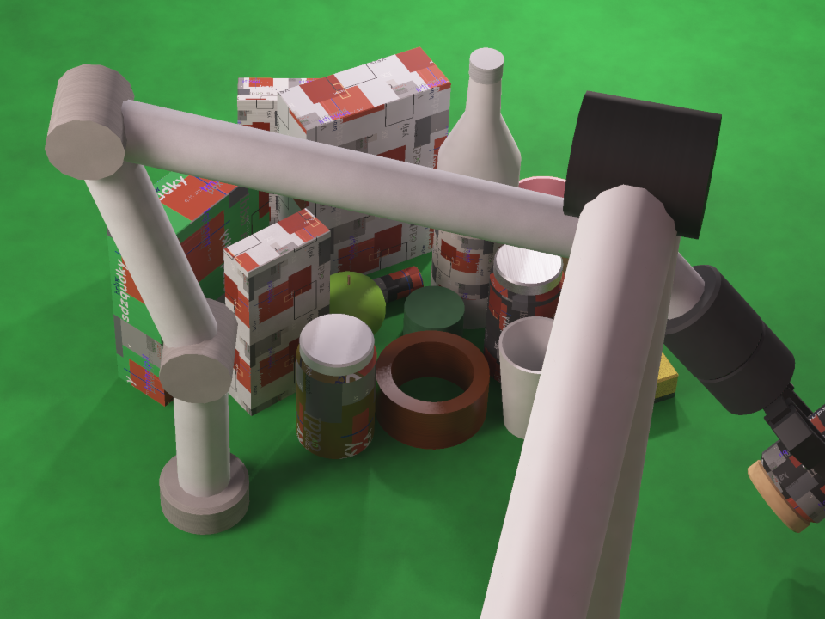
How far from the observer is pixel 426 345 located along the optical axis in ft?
7.097

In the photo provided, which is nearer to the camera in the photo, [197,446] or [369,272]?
[197,446]

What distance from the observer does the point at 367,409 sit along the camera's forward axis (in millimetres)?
2085

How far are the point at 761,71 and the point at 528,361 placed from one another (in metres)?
0.562

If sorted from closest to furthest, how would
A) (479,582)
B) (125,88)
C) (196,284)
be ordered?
(125,88)
(196,284)
(479,582)

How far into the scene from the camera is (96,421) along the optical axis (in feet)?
7.022

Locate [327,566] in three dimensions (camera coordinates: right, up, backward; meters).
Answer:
(-0.073, -0.223, -2.032)

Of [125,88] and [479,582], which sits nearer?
[125,88]

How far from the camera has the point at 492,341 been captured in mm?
2158

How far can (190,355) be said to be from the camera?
189.6 cm

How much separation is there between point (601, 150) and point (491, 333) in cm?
78.1

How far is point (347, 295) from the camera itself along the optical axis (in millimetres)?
2177

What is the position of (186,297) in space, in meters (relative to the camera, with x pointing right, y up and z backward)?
(-0.181, 0.009, -1.873)

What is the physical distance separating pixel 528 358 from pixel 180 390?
368 millimetres

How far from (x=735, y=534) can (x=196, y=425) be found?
49.0 cm

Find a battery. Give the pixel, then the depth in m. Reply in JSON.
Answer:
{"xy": [400, 284], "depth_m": 2.248}

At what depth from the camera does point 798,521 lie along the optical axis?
6.551ft

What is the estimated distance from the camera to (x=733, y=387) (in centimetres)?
192.1
